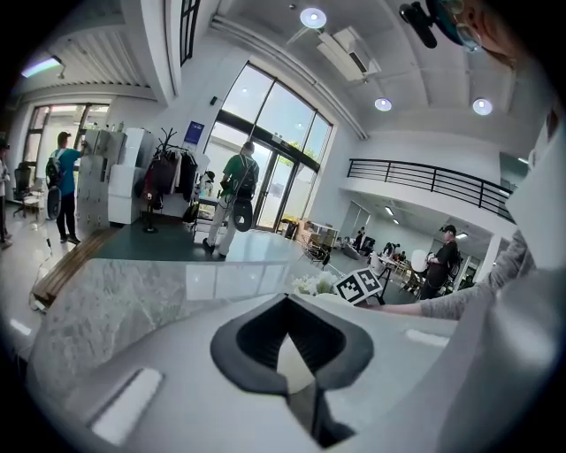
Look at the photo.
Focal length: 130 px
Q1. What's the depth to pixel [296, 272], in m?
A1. 0.725

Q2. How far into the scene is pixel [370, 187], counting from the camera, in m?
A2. 3.972

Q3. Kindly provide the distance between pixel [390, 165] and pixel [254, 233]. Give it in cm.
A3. 491.5

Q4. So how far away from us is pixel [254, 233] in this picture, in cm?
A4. 366.9

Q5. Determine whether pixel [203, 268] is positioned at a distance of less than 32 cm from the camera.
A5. No.

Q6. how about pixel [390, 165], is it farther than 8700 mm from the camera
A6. No.

